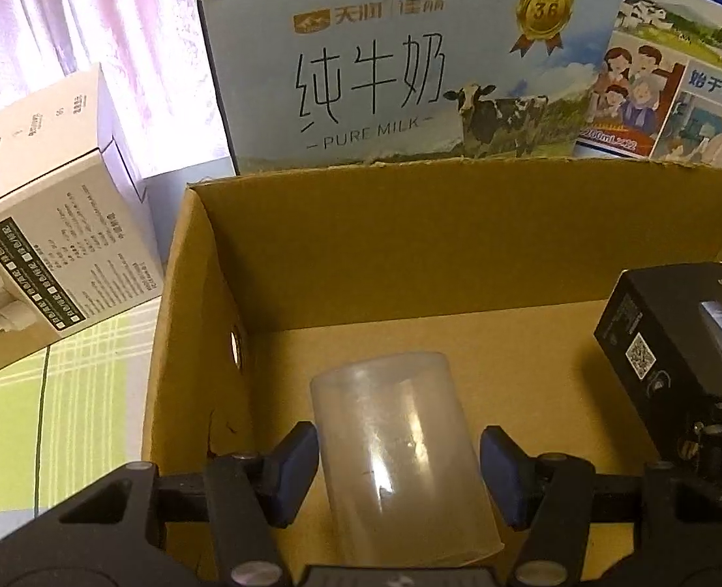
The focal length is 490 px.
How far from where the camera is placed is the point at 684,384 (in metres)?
0.154

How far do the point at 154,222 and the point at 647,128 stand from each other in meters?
0.436

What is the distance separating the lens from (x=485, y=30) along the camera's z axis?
0.248m

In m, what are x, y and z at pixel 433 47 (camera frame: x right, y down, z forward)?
(0.038, -0.139, 0.247)

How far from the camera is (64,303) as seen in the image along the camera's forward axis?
11.19 inches

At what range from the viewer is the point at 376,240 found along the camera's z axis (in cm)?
23.8

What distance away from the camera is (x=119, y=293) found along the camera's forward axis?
0.304 m

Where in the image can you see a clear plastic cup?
(400, 456)

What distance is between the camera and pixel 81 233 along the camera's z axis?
25.4 centimetres

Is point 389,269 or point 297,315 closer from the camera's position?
point 389,269

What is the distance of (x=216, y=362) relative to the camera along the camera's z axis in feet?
0.702

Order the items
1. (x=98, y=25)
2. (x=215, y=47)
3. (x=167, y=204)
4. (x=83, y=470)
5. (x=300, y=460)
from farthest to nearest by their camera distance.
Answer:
(x=98, y=25), (x=167, y=204), (x=83, y=470), (x=215, y=47), (x=300, y=460)

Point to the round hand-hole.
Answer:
(235,346)

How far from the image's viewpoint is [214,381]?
0.205 meters

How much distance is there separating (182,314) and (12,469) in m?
0.212

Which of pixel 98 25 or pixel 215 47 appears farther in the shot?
pixel 98 25

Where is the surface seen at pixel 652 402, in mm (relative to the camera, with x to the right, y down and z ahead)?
(120, 44, 171)

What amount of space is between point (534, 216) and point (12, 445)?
0.360 m

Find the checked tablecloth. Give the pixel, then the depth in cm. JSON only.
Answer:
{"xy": [54, 371], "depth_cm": 29.2}

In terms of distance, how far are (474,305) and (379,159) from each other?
0.361ft
